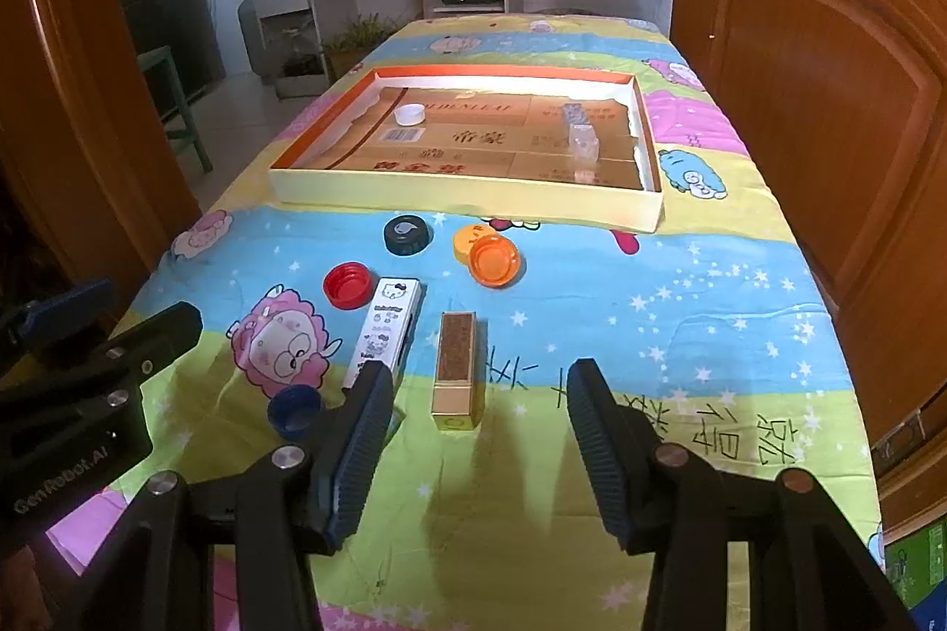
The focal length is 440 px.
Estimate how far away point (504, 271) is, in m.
0.263
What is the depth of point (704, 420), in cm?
19.3
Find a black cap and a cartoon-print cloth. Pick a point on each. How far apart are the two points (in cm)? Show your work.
Black cap: at (405, 235), depth ~ 29.1 cm
Cartoon-print cloth: at (481, 571), depth ~ 15.1 cm
Gap across the image ~ 15.4 cm
Depth gap = 29.1 - 15.1 = 14.0 cm
Total distance = sqrt(gap across the image**2 + depth gap**2) = sqrt(15.4**2 + 14.0**2) = 20.8 cm
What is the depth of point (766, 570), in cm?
5.2
